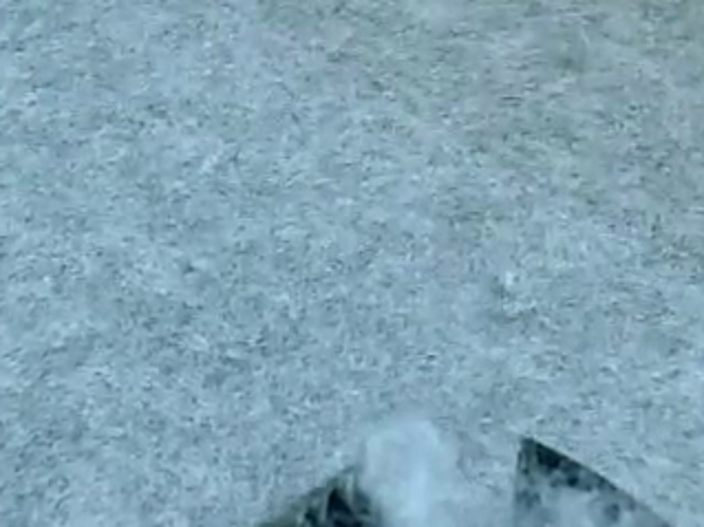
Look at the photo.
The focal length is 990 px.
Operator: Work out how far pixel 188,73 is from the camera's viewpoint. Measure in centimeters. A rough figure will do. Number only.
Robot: 29
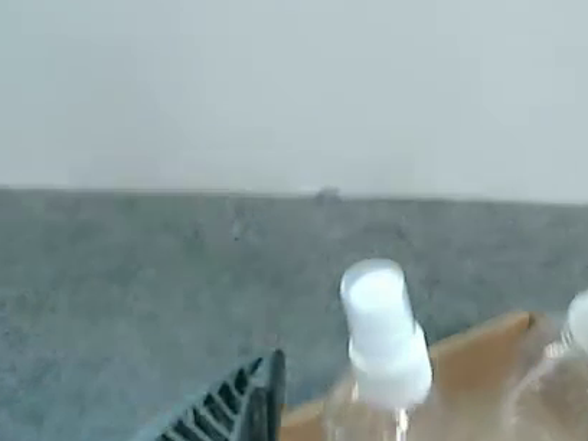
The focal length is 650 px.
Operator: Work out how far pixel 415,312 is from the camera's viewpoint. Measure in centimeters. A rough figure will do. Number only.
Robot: 34
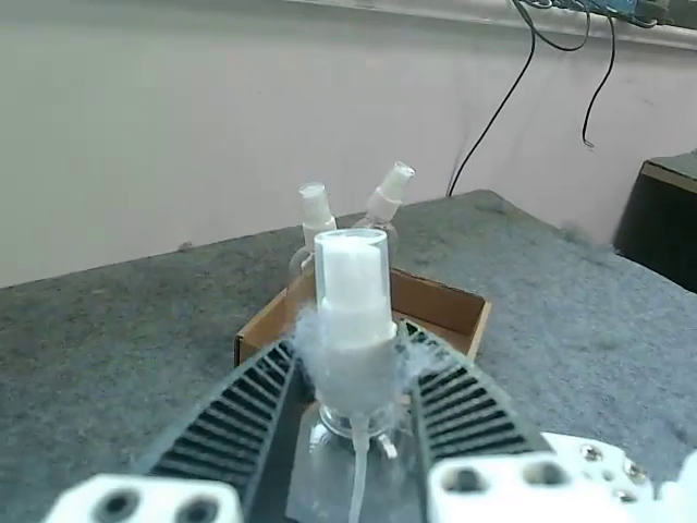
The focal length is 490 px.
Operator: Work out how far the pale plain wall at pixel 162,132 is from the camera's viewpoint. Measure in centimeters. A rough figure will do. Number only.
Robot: 44
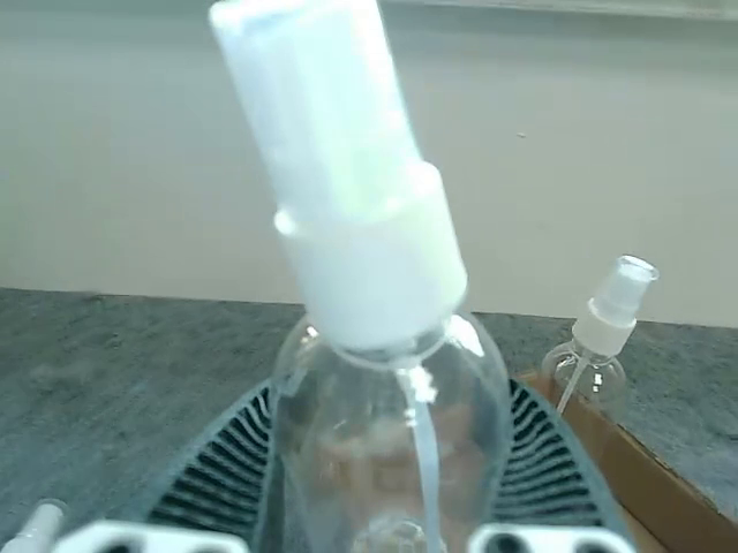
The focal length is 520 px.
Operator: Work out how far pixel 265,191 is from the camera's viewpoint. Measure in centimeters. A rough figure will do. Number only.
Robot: 41
